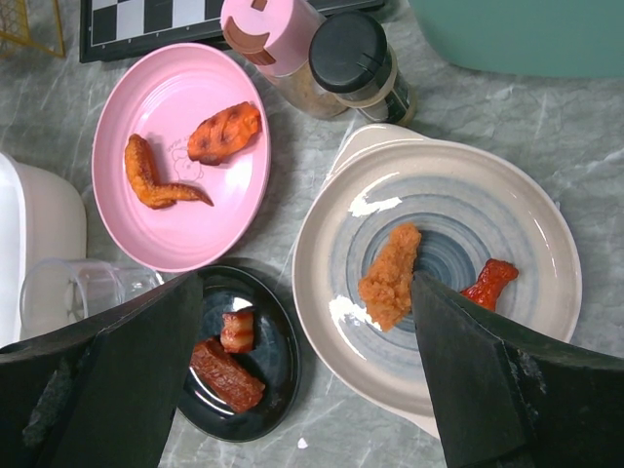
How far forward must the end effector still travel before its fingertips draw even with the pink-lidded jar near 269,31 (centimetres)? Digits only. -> 13.2
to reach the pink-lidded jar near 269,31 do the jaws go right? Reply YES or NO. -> NO.
